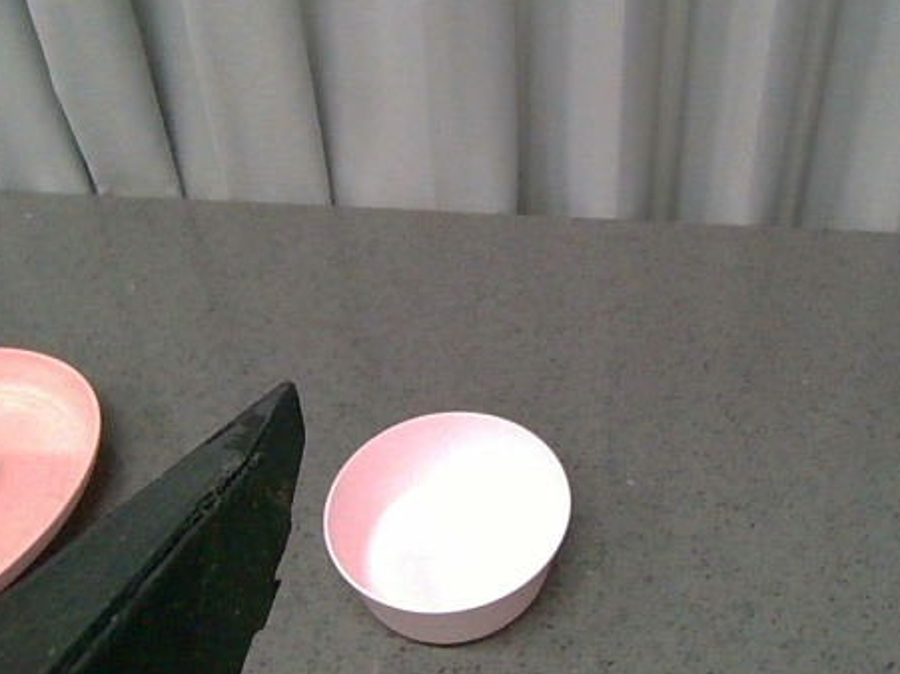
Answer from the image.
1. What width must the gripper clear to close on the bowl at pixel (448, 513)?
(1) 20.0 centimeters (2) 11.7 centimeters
2
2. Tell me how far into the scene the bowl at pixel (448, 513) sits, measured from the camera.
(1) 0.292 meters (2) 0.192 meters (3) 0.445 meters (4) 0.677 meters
3
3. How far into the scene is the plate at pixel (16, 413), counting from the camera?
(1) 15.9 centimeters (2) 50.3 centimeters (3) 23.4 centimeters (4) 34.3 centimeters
2
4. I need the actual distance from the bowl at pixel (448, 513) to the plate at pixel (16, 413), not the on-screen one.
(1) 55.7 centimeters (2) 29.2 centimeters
2
